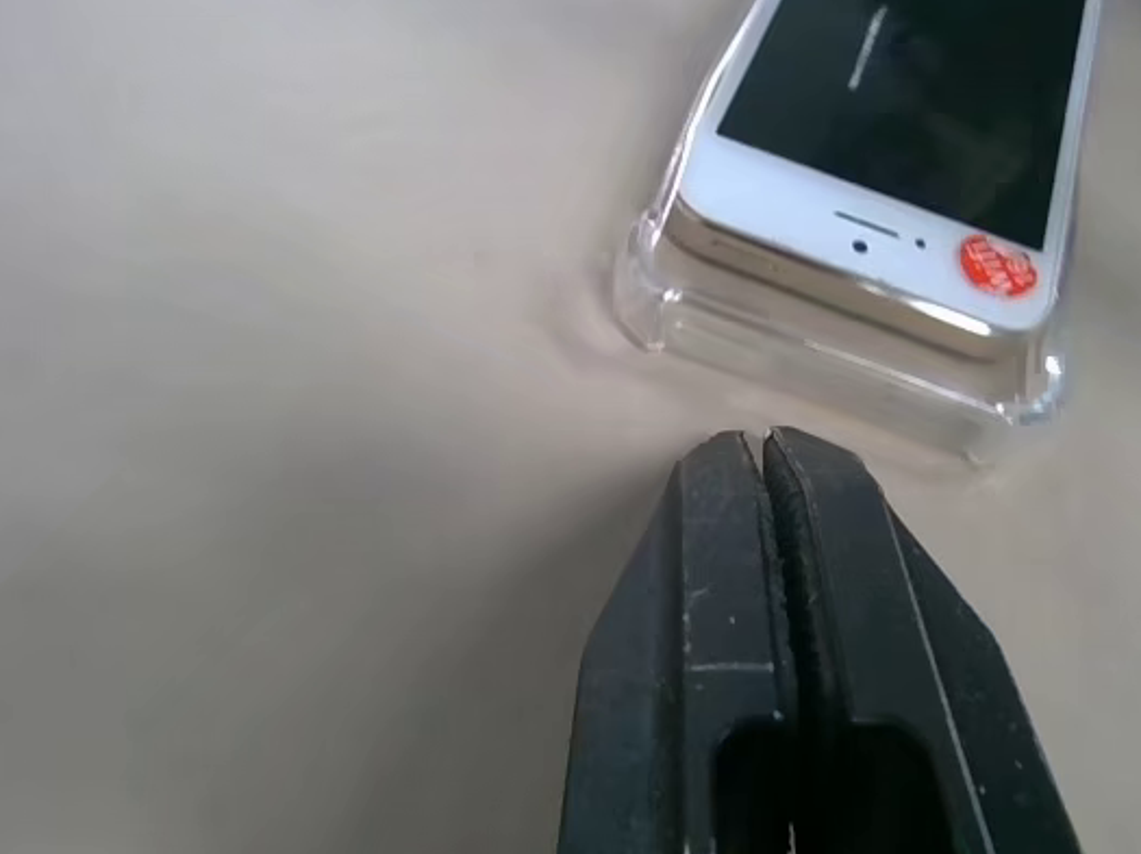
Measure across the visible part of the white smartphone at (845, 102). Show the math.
Physical size ≈ 5.6 cm
Endpoints: (715, 85), (1079, 135)
Size in the image = √((1079 − 715)² + (135 − 85)²) = 367 px
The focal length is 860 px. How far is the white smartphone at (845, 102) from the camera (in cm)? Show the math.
Distance from the camera = focal length × physical size ÷ size in the image = 860 × 5.6 ÷ 367 = 13.1 cm
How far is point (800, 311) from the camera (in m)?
0.111
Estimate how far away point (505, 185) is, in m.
0.121
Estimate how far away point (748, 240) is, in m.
0.109
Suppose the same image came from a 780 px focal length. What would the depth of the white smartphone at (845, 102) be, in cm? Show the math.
Distance from the camera = focal length × physical size ÷ size in the image = 780 × 5.6 ÷ 367 = 11.9 cm
